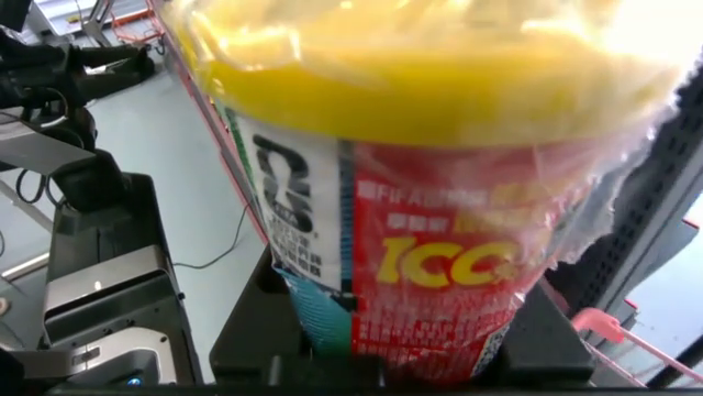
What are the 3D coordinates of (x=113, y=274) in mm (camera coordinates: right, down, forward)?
(-303, 99, 456)

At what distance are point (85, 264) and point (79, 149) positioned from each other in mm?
149

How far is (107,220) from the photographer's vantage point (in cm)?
51.8

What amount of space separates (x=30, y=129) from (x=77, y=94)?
6.4cm

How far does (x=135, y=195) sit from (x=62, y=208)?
0.095 meters

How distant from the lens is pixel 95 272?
0.457 m

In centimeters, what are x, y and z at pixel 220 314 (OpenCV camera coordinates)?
(-47.9, 42.8, 131.4)

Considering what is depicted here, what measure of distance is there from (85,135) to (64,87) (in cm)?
6.2

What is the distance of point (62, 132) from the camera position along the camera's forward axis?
0.424 metres

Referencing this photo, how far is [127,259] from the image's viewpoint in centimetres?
47.6

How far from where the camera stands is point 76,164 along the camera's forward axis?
1.469ft

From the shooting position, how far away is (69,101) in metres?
0.415

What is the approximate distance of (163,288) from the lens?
460 mm

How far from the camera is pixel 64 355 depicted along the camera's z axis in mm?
374

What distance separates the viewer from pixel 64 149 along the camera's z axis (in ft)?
1.409

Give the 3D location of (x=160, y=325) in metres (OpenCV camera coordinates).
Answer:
(-0.230, 0.155, 0.432)

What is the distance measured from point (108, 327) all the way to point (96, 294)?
1.80 inches

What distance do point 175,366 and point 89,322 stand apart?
0.120 metres
